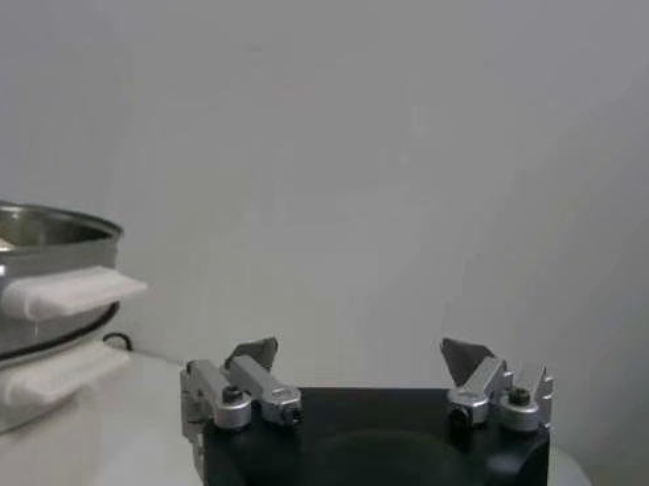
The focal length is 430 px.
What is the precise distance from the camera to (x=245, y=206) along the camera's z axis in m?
0.62

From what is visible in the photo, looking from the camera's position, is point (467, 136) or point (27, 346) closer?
point (27, 346)

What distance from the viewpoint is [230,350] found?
2.076ft

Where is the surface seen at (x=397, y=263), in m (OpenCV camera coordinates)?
(0.096, 0.027, 0.568)

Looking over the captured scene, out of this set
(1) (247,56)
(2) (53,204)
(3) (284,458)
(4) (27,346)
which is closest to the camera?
(3) (284,458)

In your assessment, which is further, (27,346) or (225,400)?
(27,346)

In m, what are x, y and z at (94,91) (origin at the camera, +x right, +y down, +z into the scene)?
(-0.342, -0.226, 0.655)

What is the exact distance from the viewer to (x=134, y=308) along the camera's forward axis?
661 mm

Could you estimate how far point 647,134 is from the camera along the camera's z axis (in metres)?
0.48

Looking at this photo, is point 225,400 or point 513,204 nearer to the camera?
point 225,400

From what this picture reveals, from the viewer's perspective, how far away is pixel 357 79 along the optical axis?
1.848 ft

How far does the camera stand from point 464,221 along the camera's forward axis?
0.54 meters

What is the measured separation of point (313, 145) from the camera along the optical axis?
59.1 cm

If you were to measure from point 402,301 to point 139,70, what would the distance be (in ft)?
1.65

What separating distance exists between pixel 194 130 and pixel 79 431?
0.41 metres

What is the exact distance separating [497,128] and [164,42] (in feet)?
1.57

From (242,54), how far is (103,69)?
217mm

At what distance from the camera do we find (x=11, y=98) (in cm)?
68.3

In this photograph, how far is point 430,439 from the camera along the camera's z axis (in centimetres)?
13.7

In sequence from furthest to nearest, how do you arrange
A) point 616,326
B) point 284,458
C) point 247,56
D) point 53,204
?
point 53,204 → point 247,56 → point 616,326 → point 284,458

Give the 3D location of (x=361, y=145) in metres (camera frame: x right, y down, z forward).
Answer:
(0.049, -0.127, 0.566)

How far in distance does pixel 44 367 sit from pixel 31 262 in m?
0.07

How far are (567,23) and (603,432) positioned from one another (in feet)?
1.65
